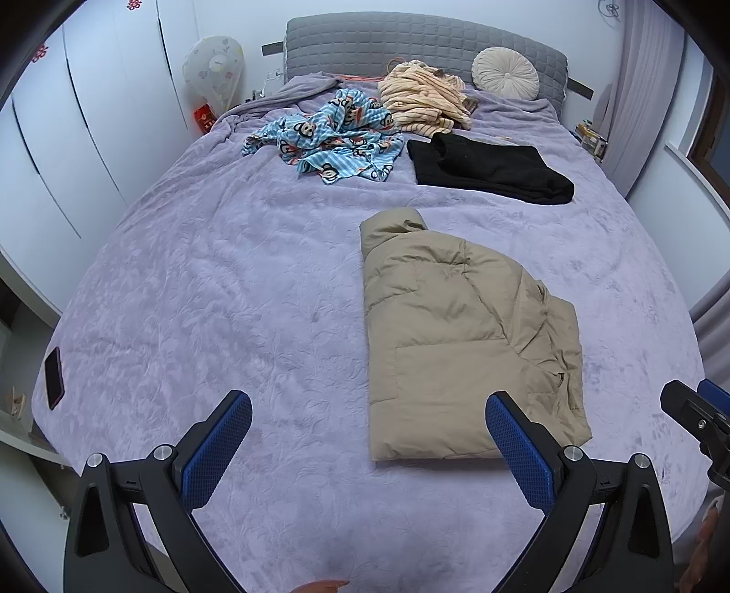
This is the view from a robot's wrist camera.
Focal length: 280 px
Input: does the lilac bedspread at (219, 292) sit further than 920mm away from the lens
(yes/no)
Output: No.
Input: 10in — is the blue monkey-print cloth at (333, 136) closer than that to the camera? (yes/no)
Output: No.
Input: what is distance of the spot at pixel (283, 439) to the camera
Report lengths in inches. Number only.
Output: 13.1
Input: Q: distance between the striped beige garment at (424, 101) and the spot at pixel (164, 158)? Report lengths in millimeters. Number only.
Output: 1603
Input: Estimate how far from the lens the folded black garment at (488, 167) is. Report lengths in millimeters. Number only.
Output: 646
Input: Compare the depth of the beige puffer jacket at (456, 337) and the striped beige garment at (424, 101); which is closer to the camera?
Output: beige puffer jacket
